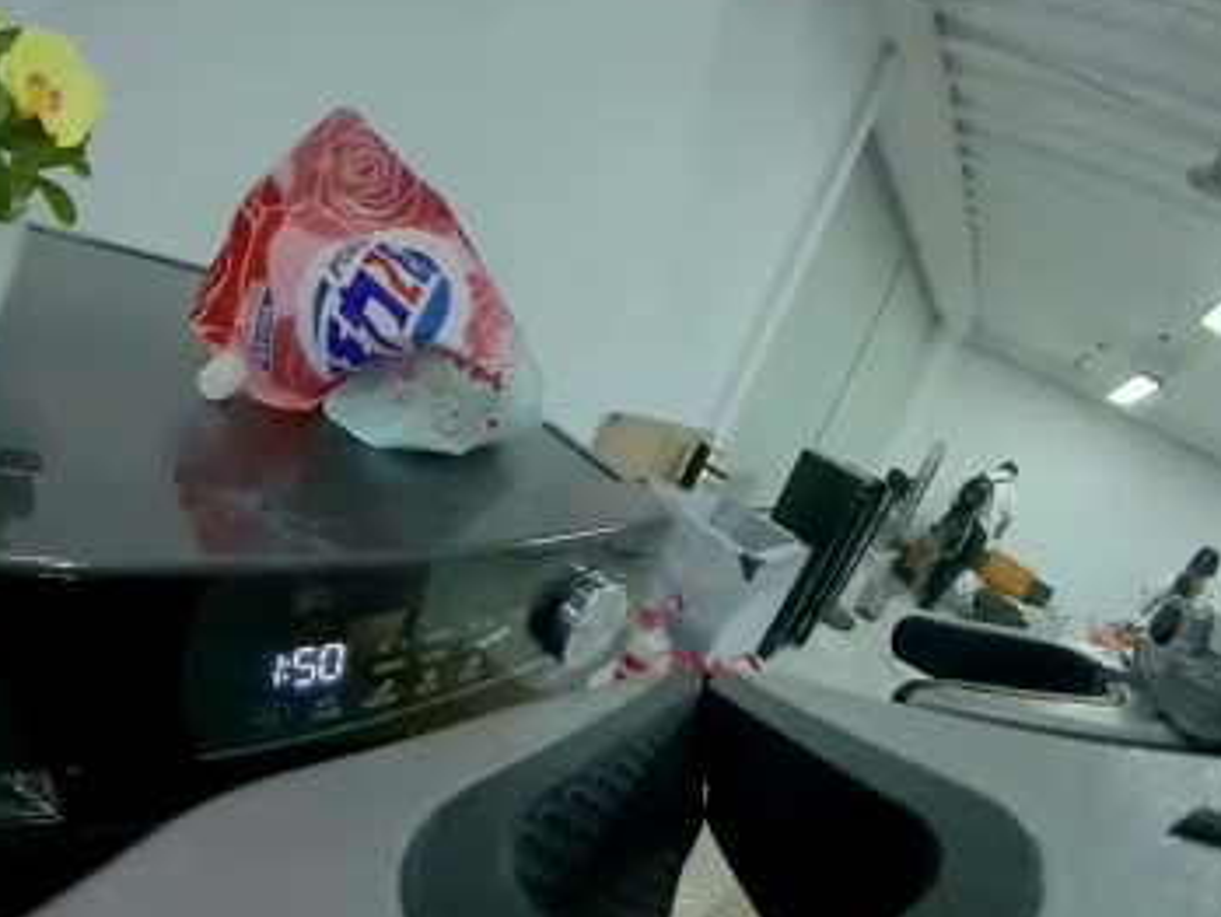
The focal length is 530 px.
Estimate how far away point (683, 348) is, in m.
1.64
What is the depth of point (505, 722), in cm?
8.0
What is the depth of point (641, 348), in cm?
148.1
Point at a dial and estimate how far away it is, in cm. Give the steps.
Position in the image: (586, 617)
Opposite edges: (550, 651), (616, 585)
Span in pixels = sqrt((616 - 550)^2 + (651 - 585)^2) = 93 px
Physical span ≈ 6.0 cm
Depth = focal length * physical span / span in pixels = 530 * 6.0 / 93 = 34.2 cm
